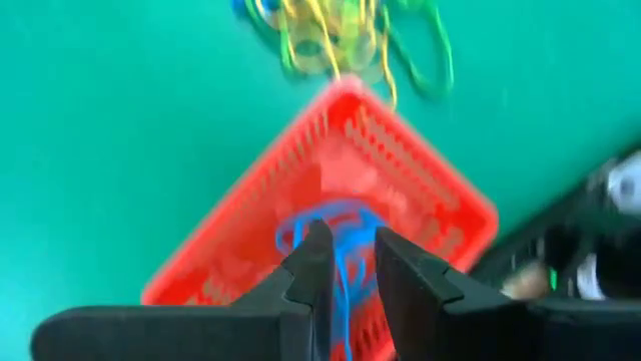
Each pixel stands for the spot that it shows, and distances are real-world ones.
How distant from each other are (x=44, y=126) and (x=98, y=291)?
0.110 m

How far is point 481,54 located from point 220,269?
0.753 ft

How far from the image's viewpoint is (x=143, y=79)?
209mm

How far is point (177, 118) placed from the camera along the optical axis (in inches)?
8.30

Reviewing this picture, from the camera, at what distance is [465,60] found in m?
0.226

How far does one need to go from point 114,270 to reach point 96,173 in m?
0.063

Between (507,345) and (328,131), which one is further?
(328,131)

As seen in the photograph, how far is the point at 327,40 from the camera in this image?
206 millimetres

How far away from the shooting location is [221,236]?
0.605 ft

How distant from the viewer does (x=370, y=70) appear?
22.0 centimetres

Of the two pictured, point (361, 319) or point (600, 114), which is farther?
point (600, 114)

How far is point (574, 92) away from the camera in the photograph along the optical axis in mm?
232

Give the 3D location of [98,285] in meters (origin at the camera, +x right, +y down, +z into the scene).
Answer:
(-0.145, 0.066, 0.208)

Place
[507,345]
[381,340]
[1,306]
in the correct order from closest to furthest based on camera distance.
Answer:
[507,345] < [381,340] < [1,306]

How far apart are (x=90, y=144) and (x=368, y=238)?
189mm

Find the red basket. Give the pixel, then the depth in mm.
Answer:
[421, 191], 203 mm

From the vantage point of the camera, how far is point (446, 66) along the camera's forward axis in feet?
0.737

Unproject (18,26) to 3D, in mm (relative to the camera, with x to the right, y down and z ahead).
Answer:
(-191, -97, 203)
